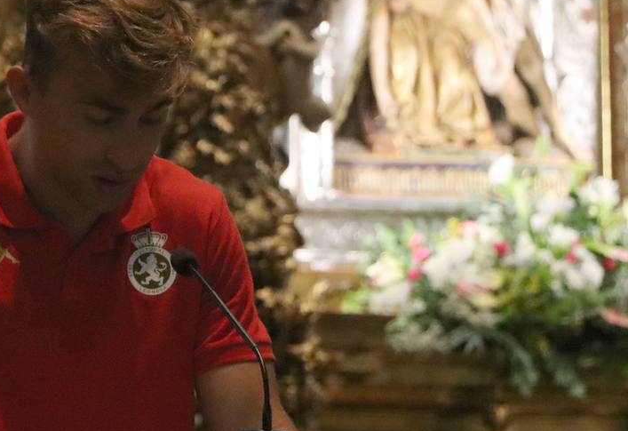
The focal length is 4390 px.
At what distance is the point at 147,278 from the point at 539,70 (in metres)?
14.1

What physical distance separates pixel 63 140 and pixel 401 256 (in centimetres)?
975

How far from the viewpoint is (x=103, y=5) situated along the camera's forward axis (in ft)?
15.6

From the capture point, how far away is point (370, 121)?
752 inches

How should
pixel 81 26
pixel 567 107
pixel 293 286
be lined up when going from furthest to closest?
pixel 567 107 > pixel 293 286 > pixel 81 26

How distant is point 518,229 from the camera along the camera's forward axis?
46.5 ft

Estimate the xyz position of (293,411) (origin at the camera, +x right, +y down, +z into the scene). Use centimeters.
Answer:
(-5, 44, 994)

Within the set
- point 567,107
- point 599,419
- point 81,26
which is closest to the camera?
point 81,26

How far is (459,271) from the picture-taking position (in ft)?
45.0

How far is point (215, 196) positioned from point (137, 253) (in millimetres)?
257

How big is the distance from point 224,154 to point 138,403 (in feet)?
13.8

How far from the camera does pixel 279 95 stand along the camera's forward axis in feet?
32.1

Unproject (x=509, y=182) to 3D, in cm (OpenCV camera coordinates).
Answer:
(67, -11, 1513)

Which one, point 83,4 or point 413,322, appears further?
point 413,322

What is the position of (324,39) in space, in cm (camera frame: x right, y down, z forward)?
(3, -42, 1052)

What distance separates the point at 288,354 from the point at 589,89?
975 centimetres

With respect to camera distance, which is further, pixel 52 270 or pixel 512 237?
pixel 512 237

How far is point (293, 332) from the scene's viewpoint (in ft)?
32.7

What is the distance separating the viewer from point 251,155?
952 cm

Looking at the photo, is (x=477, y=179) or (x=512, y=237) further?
(x=477, y=179)

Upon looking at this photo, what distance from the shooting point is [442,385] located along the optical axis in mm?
13225

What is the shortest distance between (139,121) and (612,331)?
8.63 m

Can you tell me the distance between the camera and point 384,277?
46.8 feet
